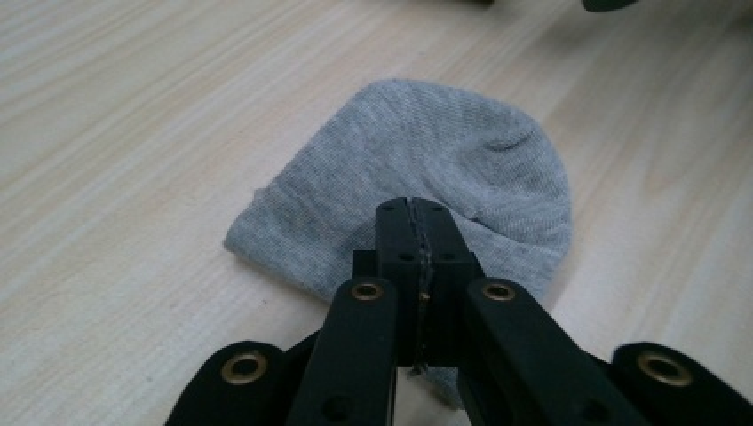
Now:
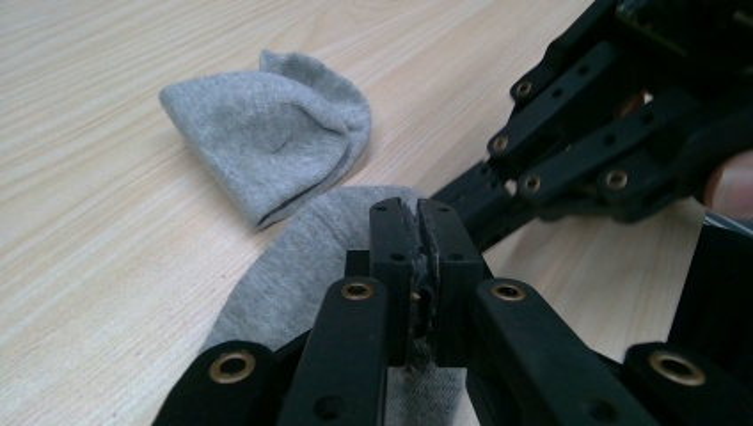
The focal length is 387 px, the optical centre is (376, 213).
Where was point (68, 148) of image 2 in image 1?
[79, 59]
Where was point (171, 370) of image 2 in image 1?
[214, 326]
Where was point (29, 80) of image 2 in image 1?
out of view
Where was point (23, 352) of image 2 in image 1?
[40, 299]
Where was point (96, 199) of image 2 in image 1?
[115, 119]
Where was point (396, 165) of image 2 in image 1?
[481, 77]
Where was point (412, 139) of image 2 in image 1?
[499, 44]
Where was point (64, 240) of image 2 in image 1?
[80, 167]
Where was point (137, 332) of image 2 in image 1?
[171, 279]
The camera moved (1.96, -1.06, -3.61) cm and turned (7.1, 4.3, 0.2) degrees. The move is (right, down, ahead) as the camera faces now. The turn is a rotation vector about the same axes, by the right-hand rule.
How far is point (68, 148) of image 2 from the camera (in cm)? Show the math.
In image 1: (79, 59)
Lens distortion: small
Corrected for the turn = (79, 59) rotated by (-7.1, -4.3, -0.2) degrees = (43, 106)
Shift in y = 106 - 148 = -42 px
Pixels from centre = 106 - 213 = -107 px
Depth = (focal length · move down - pixels from centre · move ahead) / shift = (387 · (-1.06) - (-107) · (-3.61)) / (-42) = (-410.22 - 386.27) / (-42) = -796.49 / (-42) = 19.0 cm
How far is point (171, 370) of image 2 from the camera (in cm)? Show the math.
In image 1: (214, 326)
Lens distortion: small
Corrected for the turn = (214, 326) rotated by (-7.1, -4.3, -0.2) degrees = (171, 386)
Shift in y = 386 - 370 = 16 px
Pixels from centre = 386 - 213 = 173 px
Depth = (focal length · move down - pixels from centre · move ahead) / shift = (387 · (-1.06) - 173 · (-3.61)) / 16 = (-410.22 - (-624.53)) / 16 = 214.31 / 16 = 13.4 cm
